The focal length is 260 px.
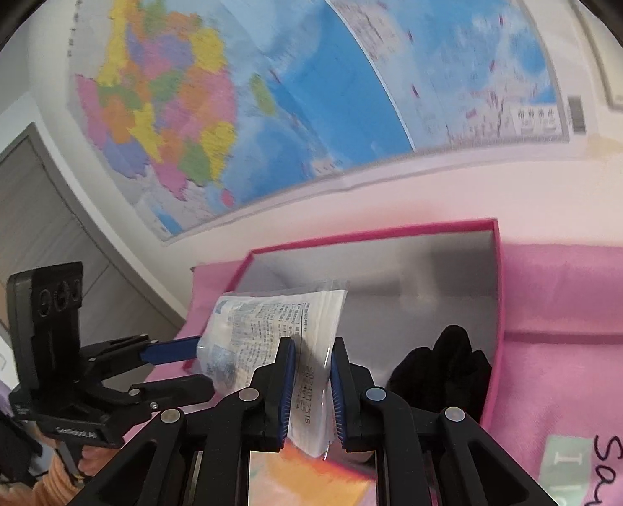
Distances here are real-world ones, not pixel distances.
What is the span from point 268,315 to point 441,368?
11.5 centimetres

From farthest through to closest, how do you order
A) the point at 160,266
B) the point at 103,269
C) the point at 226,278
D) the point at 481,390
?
the point at 103,269, the point at 160,266, the point at 226,278, the point at 481,390

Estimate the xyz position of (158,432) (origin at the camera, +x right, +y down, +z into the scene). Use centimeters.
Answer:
(-4.4, 5.0, 5.1)

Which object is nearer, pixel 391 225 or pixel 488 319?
pixel 488 319

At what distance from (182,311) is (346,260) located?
147.2 centimetres

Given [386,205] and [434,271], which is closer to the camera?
[434,271]

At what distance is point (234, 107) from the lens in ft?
0.772

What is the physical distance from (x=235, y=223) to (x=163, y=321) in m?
1.272

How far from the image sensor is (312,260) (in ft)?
0.938

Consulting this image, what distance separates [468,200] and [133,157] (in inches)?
23.10

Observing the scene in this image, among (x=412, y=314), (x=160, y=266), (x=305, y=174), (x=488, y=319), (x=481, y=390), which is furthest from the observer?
(x=160, y=266)

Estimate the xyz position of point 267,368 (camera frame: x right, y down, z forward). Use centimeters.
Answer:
(-1.8, 4.6, 9.4)

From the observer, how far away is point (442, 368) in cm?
13.9

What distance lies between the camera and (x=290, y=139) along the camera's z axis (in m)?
0.238

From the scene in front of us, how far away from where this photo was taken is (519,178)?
0.480 feet

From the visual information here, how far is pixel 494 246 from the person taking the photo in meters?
0.144

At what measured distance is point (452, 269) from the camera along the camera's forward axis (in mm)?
197

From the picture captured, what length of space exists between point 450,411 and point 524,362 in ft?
0.509

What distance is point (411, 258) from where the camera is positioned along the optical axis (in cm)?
21.3

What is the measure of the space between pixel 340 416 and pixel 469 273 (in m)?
0.177

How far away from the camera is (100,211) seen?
41.76 inches

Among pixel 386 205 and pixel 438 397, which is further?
pixel 386 205

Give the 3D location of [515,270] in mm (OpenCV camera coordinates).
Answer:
(176, 10, 172)
